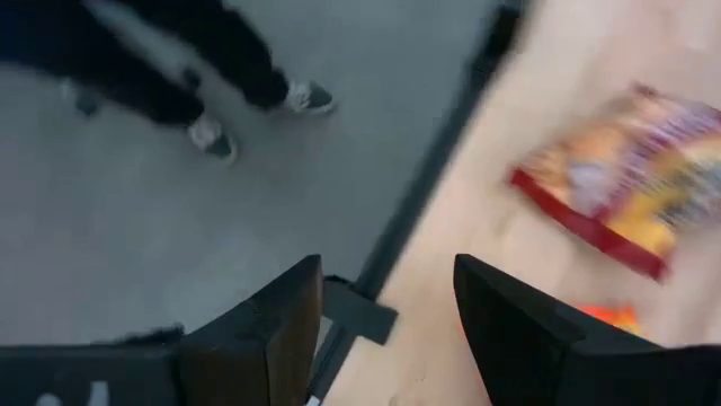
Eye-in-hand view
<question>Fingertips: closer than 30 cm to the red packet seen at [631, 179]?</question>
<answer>Yes.</answer>
